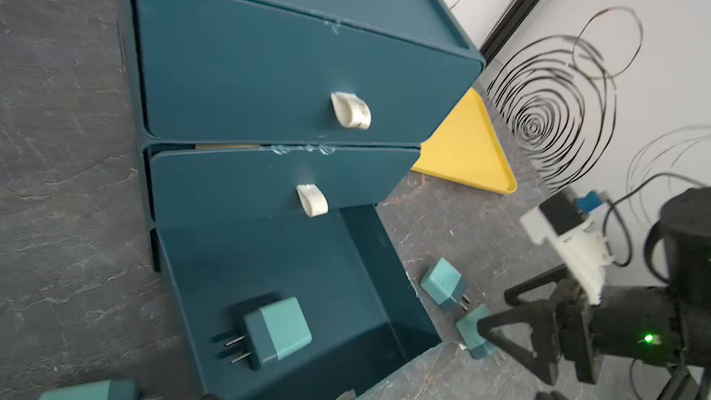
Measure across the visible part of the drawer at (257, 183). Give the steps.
Real size: about 18.0 cm
Opposite edges: (149, 189), (402, 177)
Size in the image = sqrt((402 - 149)^2 + (189 - 177)^2) = 253 px
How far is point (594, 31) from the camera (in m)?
0.644
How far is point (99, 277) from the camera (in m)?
0.247
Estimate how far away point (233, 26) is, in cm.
12.6
